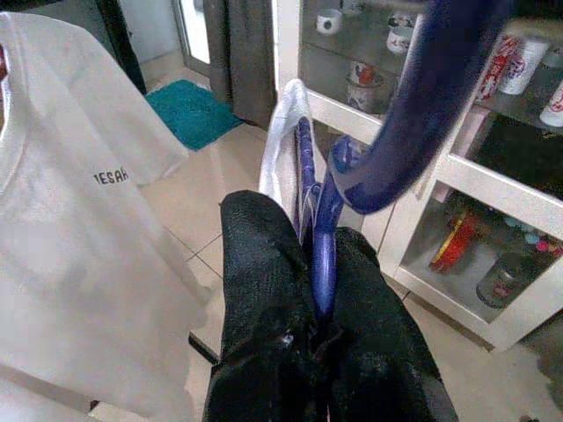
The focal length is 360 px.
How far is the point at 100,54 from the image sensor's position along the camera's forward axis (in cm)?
38.0

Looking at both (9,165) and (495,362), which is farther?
(495,362)

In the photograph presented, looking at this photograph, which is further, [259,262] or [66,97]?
[66,97]

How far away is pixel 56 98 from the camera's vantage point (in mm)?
326

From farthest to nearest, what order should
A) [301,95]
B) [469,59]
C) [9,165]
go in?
[9,165] > [301,95] > [469,59]

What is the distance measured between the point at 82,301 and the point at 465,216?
2.465ft

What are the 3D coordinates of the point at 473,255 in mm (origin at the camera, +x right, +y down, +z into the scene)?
(465, 116, 851)

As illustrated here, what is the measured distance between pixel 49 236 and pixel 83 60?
180mm

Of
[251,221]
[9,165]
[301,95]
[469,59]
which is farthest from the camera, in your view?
[9,165]

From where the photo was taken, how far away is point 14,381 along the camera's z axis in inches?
12.44

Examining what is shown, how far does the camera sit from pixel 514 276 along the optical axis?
0.778 metres

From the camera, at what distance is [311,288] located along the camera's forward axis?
66 millimetres

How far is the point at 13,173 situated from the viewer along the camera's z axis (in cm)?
29.0

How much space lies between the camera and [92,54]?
0.371m

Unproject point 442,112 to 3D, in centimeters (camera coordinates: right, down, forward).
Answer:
(3.0, -1.7, 6.4)

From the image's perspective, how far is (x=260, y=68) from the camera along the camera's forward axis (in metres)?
1.221

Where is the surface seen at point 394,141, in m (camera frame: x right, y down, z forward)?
(0.021, -0.012, 0.066)

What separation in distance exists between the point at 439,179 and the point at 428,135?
675 millimetres

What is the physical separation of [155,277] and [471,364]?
799mm

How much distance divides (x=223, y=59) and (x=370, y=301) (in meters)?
1.360

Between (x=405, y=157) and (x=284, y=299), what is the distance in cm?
3.4

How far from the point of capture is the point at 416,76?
6.4cm

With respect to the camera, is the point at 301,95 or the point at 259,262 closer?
the point at 259,262
